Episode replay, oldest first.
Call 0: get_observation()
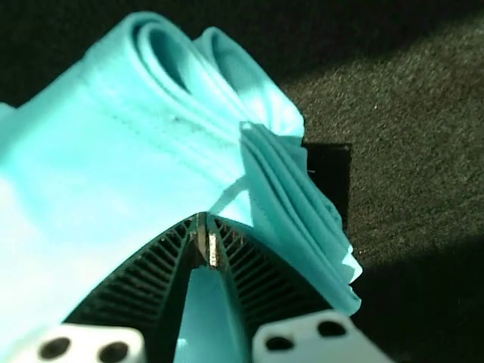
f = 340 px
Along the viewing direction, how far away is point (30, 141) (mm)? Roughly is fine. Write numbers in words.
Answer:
One hundred twenty-seven millimetres
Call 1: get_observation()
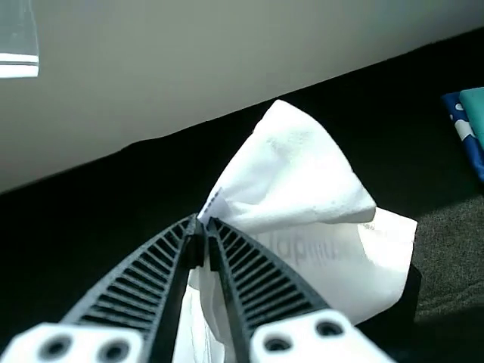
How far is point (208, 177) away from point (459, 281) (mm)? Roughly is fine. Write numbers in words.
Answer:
Three hundred eleven millimetres
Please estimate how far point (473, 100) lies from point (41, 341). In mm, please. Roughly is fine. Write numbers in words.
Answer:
Four hundred eighty-five millimetres
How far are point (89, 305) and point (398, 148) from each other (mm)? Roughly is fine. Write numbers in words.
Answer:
Four hundred twelve millimetres
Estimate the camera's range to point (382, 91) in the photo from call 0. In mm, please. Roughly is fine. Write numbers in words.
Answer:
One hundred thirty millimetres
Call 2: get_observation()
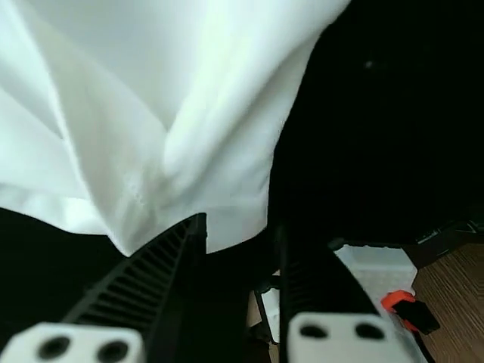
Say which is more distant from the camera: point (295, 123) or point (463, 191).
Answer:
Point (463, 191)
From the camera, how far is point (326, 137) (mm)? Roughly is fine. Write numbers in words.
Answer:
One hundred thirty-three millimetres
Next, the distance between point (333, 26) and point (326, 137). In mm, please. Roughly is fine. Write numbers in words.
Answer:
Forty millimetres
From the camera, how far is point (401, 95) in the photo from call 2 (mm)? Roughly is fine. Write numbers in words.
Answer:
One hundred twenty-four millimetres
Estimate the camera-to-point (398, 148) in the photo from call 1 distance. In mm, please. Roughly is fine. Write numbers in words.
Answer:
Four hundred eighteen millimetres
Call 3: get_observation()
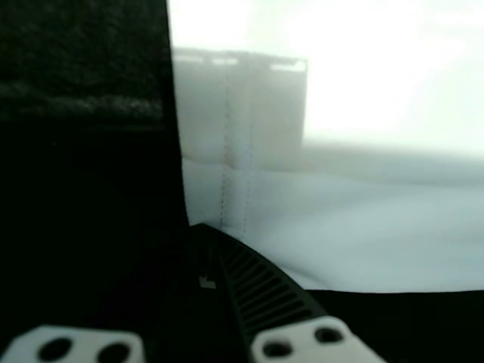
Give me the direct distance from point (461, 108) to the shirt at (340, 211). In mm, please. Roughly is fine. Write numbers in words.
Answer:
Fifty-nine millimetres
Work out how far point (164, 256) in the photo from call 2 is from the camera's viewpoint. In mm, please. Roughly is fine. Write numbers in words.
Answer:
One hundred twenty-eight millimetres
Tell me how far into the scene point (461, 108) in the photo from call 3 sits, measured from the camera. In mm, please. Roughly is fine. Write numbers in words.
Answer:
One hundred twenty-eight millimetres
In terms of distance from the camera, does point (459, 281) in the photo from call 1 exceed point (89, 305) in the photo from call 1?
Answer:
Yes
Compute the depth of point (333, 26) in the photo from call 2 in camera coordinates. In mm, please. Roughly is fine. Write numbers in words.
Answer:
One hundred nine millimetres
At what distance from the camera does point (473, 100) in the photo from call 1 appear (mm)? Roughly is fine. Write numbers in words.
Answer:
Four hundred ten millimetres
